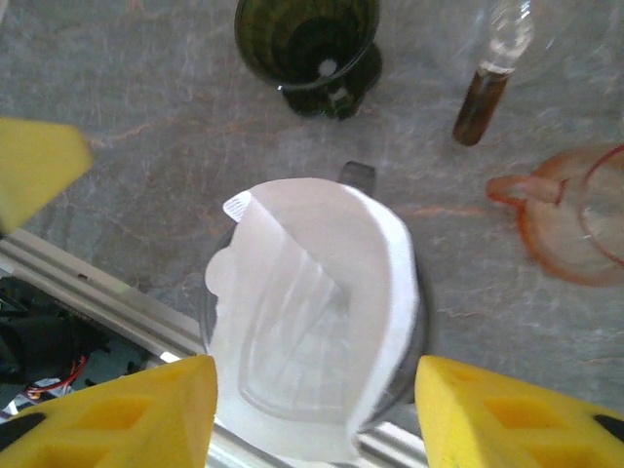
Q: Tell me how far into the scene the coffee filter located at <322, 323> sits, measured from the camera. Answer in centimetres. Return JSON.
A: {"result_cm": 21.1}
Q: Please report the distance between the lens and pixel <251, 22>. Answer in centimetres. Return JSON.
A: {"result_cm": 28.5}
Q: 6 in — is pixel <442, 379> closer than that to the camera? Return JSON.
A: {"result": true}
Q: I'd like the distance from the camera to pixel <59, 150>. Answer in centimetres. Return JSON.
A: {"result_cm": 12.3}
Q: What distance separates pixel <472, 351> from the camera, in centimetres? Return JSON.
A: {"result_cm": 30.7}
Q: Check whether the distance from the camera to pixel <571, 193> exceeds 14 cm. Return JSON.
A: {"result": true}
